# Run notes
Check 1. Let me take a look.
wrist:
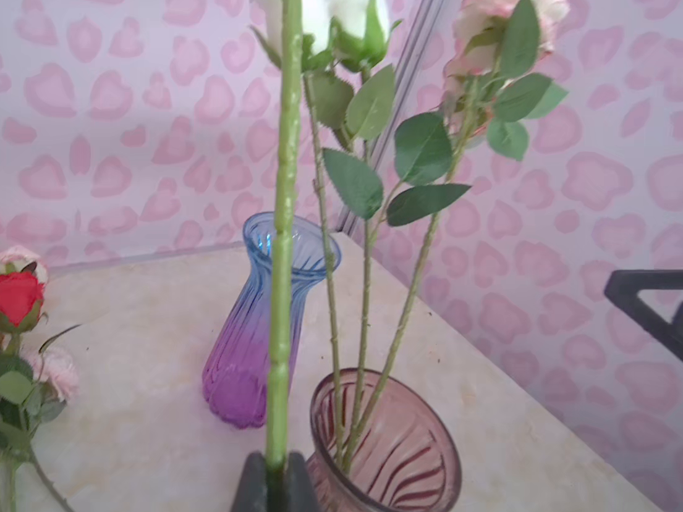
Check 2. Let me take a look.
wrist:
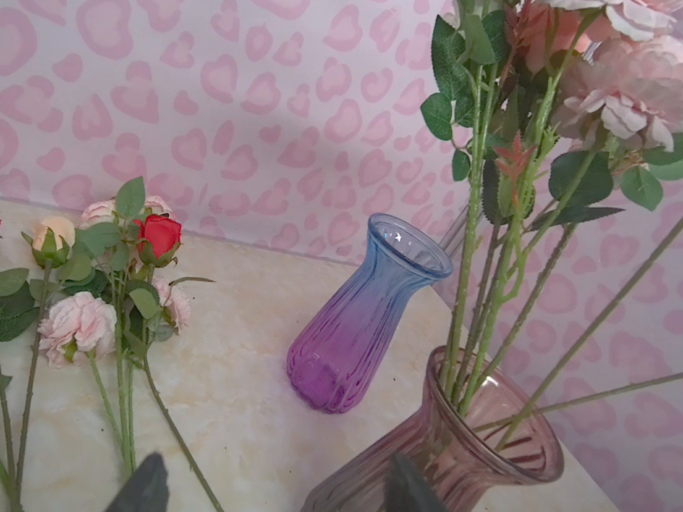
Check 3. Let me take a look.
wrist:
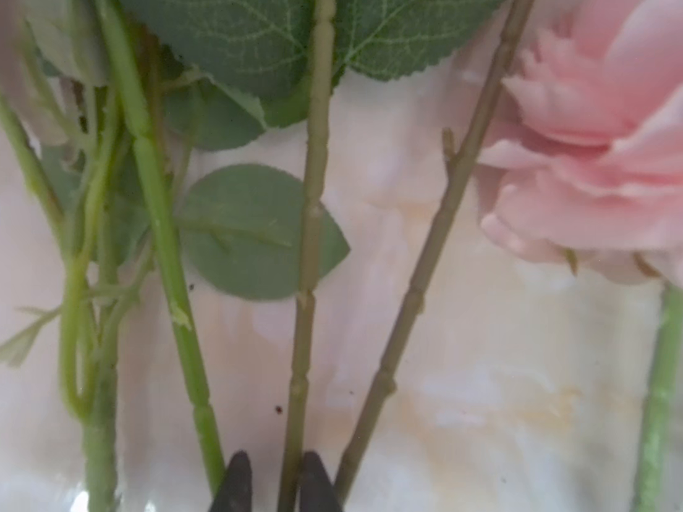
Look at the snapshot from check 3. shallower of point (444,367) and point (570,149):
point (570,149)
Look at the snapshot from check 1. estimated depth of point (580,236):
733 mm
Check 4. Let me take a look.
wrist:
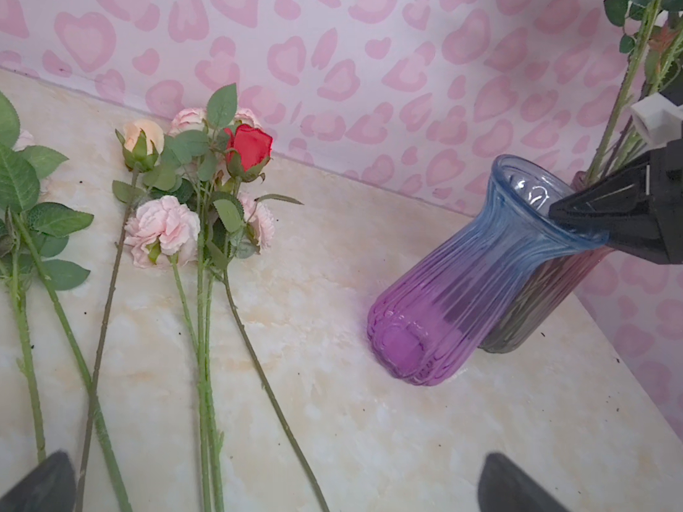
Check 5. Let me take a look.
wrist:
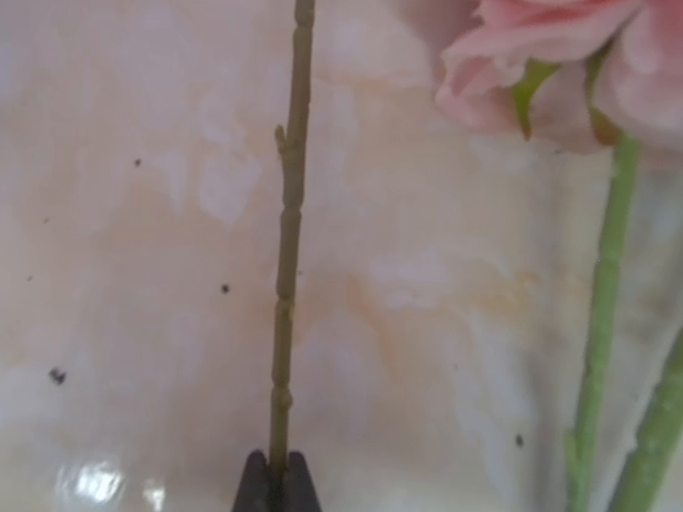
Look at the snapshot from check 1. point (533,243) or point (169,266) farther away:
point (533,243)
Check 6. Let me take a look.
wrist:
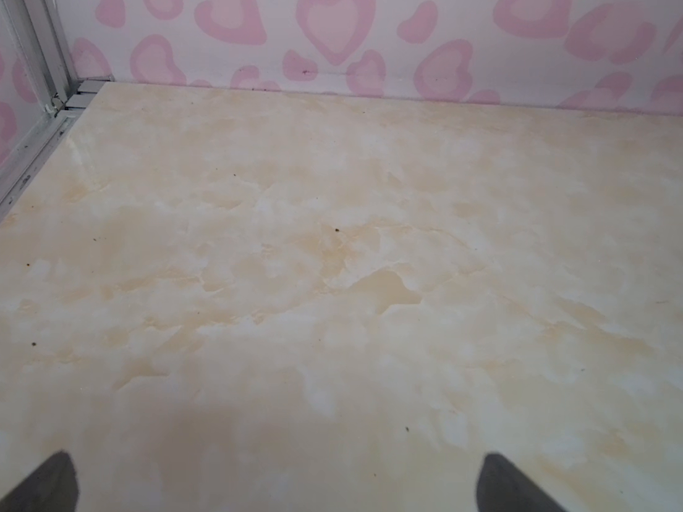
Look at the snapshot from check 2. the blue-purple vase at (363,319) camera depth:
469 mm
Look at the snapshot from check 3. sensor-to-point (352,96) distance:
106 mm
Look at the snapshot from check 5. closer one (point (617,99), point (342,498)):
point (617,99)
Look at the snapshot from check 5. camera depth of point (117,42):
94 mm
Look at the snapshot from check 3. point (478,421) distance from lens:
115 mm
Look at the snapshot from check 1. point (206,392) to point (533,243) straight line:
595 mm
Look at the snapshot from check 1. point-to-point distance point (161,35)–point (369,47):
371 mm
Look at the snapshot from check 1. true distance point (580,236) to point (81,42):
770 mm
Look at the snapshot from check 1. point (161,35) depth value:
512 mm
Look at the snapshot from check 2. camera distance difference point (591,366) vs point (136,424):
441 mm
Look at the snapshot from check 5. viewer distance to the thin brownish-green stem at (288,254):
103 mm
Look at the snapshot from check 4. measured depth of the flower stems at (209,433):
317 mm
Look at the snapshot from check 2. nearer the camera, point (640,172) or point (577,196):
point (577,196)
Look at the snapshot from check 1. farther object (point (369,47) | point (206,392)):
point (206,392)
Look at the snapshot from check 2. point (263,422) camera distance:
458 mm
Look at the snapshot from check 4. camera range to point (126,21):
485 mm
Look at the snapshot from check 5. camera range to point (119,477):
99 mm
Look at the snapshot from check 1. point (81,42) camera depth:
449 mm
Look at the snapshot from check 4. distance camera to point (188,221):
387 mm
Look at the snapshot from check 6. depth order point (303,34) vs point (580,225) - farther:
point (303,34)
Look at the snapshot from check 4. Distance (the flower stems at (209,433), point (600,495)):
446 mm
